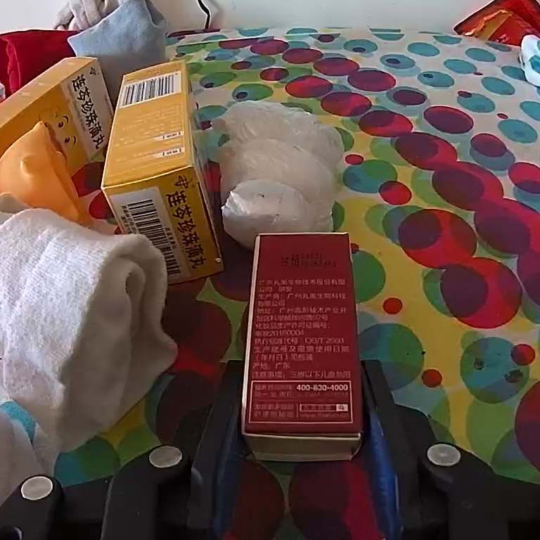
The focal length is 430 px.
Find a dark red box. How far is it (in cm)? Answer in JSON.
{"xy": [301, 401], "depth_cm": 9.6}
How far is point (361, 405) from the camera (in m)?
0.096
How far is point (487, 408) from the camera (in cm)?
12.1
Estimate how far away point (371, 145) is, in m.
0.207
